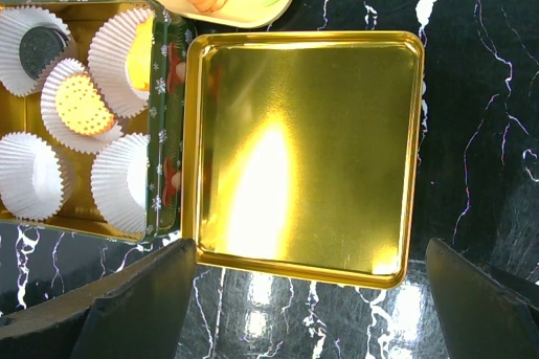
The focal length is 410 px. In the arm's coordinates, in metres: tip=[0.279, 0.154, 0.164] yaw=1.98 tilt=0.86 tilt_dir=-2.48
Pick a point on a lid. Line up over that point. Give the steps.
Lid: pixel (301, 120)
Going straight down, the gripper lands at: (370, 212)
Gap right in the image ≈ -0.049 m
Gap up in the image ≈ 0.067 m
Image right, in the arm's axes = (cos(yaw), sin(yaw)) = (cos(1.98), sin(1.98)) = (-0.398, 0.917)
Image up, in the arm's axes = (-sin(yaw), cos(yaw)) = (-0.917, -0.398)
Move = gap right × image right + gap up × image up = -0.049 × (-0.398, 0.917) + 0.067 × (-0.917, -0.398) = (-0.042, -0.072) m
New position = tip + move = (0.279, 0.154) + (-0.042, -0.072) = (0.237, 0.082) m
Distance to move = √((-0.042)² + (-0.072)²) = 0.083 m
Lined up before moving (within 0.02 m)? 0.083 ≥ 0.02, so no
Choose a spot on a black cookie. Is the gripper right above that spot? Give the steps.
Black cookie: pixel (43, 44)
Going straight down, the gripper lands at: (370, 212)
Gap right in the image ≈ -0.265 m
Gap up in the image ≈ 0.139 m
Image right, in the arm's axes = (cos(yaw), sin(yaw)) = (cos(1.98), sin(1.98)) = (-0.398, 0.917)
Image up, in the arm's axes = (-sin(yaw), cos(yaw)) = (-0.917, -0.398)
Move = gap right × image right + gap up × image up = -0.265 × (-0.398, 0.917) + 0.139 × (-0.917, -0.398) = (-0.022, -0.298) m
New position = tip + move = (0.279, 0.154) + (-0.022, -0.298) = (0.257, -0.144) m
Distance to move = √((-0.022)² + (-0.298)²) = 0.299 m
Lined up (within 0.02 m)? 0.299 ≥ 0.02, so no
